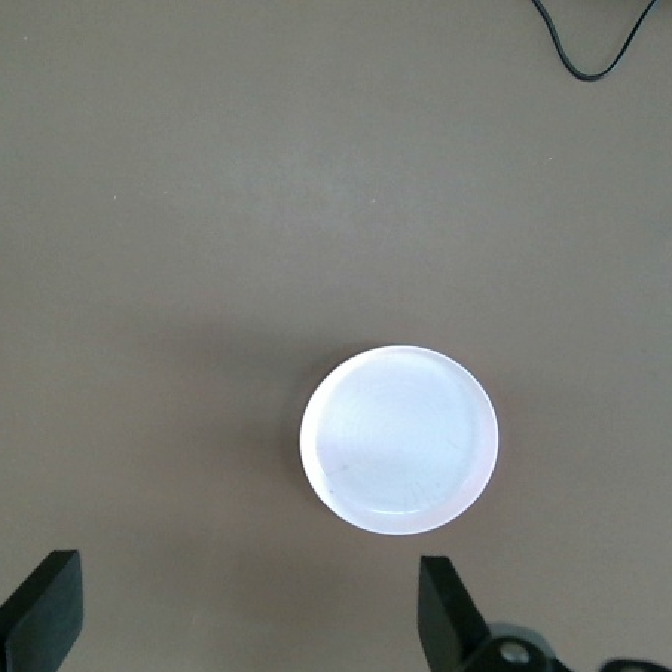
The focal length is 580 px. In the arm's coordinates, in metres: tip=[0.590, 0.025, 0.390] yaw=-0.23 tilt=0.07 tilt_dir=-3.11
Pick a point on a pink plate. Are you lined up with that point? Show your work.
Pink plate: at (400, 437)
Where the gripper would land: (306, 365)
Offset right in the image ~ 0.090 m
Offset up in the image ~ -0.070 m
Image right, in the arm's axes = (cos(yaw), sin(yaw)) = (cos(-0.23), sin(-0.23)) = (0.974, -0.228)
Image up, in the arm's axes = (-sin(yaw), cos(yaw)) = (0.228, 0.974)
Move = offset right * image right + offset up * image up = 0.090 * (0.974, -0.228) + (-0.070) * (0.228, 0.974) = (0.072, -0.089) m
Target = tip + move = (0.590, 0.025) + (0.072, -0.089) = (0.662, -0.064) m
Length of the move = sqrt(0.072**2 + (-0.089)**2) = 0.114 m
Lined up (within 0.02 m)? 0.114 >= 0.02, so no
